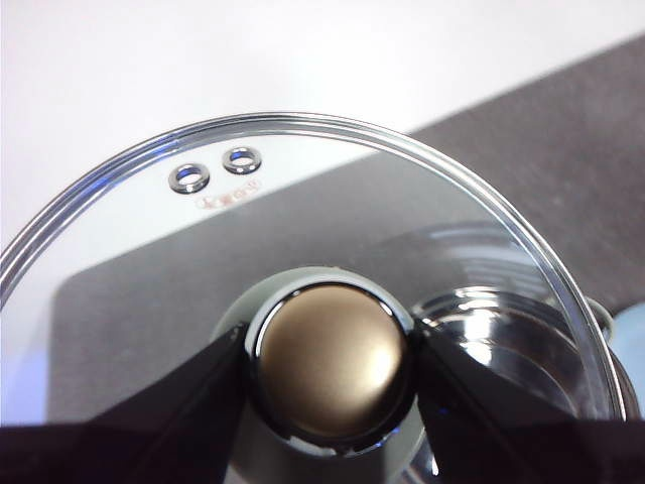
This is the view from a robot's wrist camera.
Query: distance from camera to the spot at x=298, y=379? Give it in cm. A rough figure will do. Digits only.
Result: 11
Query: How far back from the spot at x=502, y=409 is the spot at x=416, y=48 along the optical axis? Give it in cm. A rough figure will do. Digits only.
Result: 71
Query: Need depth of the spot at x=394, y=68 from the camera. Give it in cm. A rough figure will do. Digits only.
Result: 79
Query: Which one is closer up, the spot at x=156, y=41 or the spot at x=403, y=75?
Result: spot at x=156, y=41
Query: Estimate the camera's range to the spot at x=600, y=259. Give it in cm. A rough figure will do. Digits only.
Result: 63
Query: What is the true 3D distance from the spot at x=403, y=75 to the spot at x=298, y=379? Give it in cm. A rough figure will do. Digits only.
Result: 77
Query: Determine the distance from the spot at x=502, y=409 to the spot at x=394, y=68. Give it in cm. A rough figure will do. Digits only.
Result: 78
